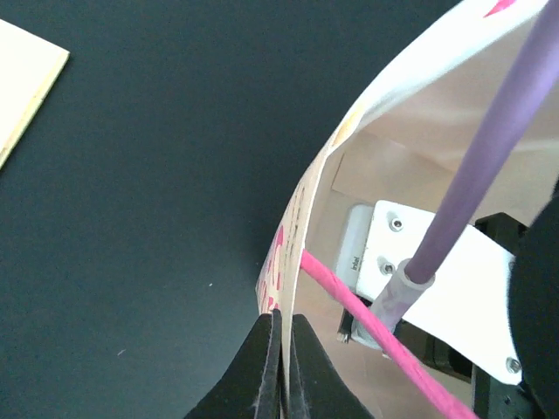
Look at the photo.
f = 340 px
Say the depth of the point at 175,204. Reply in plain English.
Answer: Close to 0.324 m.
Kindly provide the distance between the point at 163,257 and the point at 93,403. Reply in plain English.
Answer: Approximately 0.141 m.
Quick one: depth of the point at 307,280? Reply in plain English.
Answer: I'd estimate 0.321 m.
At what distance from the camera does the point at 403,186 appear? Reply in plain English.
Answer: 0.331 m or so.
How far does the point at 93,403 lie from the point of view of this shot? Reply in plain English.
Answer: Estimated at 0.300 m.
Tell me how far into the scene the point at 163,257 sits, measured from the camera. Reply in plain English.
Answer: Depth: 0.318 m.
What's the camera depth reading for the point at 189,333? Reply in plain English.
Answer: Roughly 0.312 m.
